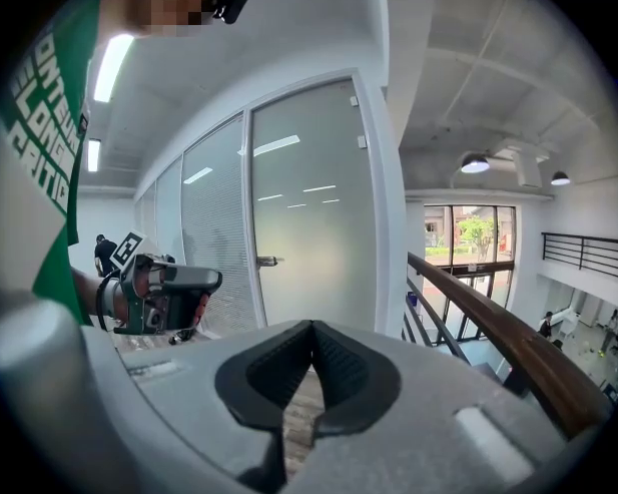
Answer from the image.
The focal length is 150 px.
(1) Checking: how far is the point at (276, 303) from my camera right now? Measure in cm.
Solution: Approximately 111.5 centimeters.
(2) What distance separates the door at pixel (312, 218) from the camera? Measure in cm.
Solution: About 93.2 centimeters from the camera.
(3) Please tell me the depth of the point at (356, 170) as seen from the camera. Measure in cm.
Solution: Depth: 79.8 centimeters.
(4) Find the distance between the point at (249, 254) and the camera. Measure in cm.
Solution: Depth: 109.5 centimeters.
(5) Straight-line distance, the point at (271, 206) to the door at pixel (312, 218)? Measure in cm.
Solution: That's roughly 31.3 centimeters.
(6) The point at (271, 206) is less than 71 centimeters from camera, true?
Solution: no
